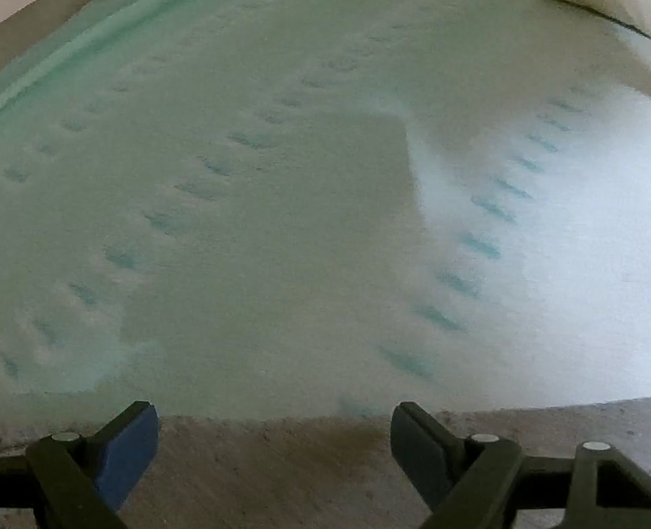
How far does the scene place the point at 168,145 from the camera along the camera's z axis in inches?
11.06

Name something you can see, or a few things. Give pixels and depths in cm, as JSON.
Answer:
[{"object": "grey pants", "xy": [284, 484], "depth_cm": 17.1}, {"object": "pale green bed sheet", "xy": [243, 202], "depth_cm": 25.2}]

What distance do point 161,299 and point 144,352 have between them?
0.027m

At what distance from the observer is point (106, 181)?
26.5 cm

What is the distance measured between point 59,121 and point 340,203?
0.206 meters

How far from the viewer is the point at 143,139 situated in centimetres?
28.6

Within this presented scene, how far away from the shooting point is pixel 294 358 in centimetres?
20.2

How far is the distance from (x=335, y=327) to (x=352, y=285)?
0.88 inches

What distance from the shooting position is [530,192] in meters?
0.255

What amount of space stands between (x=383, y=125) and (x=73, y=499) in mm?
258

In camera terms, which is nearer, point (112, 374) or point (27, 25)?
point (112, 374)

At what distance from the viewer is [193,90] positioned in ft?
1.027

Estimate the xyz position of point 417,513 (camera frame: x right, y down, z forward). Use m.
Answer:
(0.034, 0.086, 0.162)

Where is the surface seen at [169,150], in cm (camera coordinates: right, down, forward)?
(-8.8, -6.7, 27.8)

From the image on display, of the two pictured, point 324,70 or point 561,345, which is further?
point 324,70

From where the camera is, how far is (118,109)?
0.306 meters

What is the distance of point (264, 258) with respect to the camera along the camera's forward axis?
23.1cm

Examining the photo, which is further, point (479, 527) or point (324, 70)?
point (324, 70)
